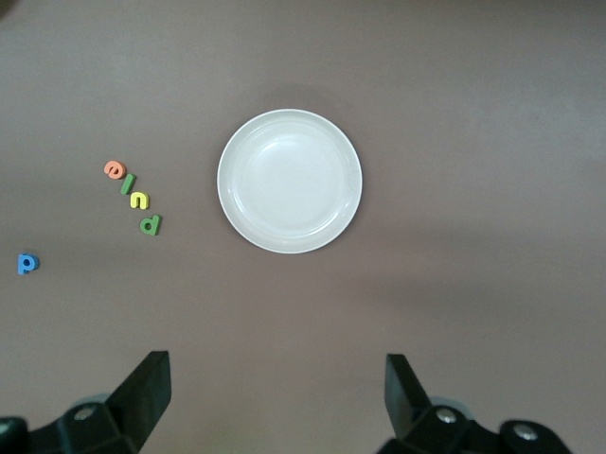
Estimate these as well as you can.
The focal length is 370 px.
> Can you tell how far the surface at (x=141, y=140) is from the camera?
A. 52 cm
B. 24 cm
A
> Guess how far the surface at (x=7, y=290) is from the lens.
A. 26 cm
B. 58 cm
B
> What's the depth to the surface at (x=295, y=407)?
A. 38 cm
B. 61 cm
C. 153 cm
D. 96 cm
B
